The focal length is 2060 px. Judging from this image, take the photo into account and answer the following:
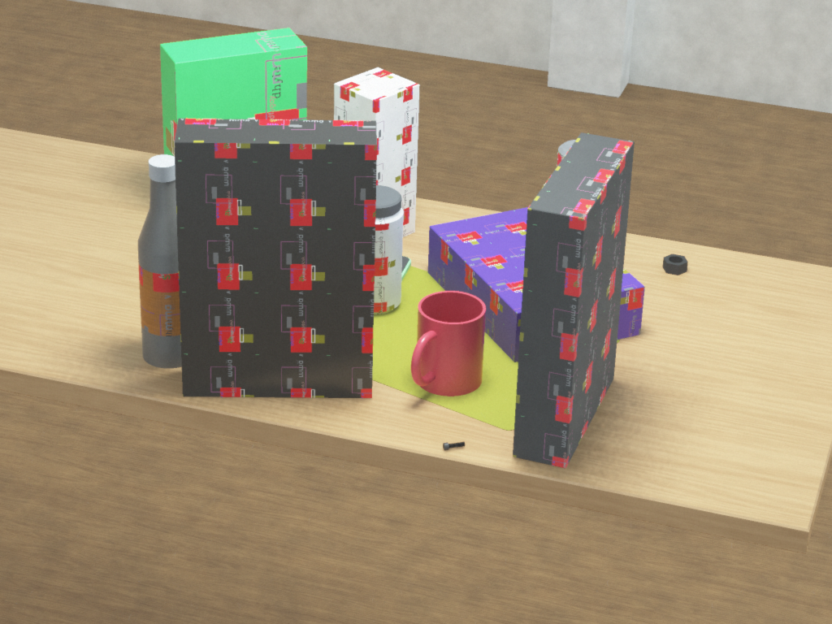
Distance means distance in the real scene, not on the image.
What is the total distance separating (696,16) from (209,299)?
3.26 metres

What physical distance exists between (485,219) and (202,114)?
36.0 cm

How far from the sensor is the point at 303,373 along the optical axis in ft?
7.04

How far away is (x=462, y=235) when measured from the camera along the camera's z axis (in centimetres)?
235.9

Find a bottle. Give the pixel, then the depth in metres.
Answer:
(160, 269), 2.149 metres

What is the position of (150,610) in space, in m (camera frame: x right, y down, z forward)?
(-0.430, 0.484, 3.343)

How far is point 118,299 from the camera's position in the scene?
2.34m

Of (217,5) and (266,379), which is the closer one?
(266,379)

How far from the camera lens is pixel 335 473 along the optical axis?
145.76 inches

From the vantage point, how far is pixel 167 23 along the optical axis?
555.0 cm

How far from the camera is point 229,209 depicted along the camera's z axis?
2.05 metres

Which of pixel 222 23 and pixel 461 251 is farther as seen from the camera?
pixel 222 23

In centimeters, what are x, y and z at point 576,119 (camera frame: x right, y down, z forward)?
(39.5, -47.5, 508.0)

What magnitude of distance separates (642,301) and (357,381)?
344mm

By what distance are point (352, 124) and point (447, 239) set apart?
32.4 cm

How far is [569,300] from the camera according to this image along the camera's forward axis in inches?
77.49

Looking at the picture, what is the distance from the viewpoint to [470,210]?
2556 mm
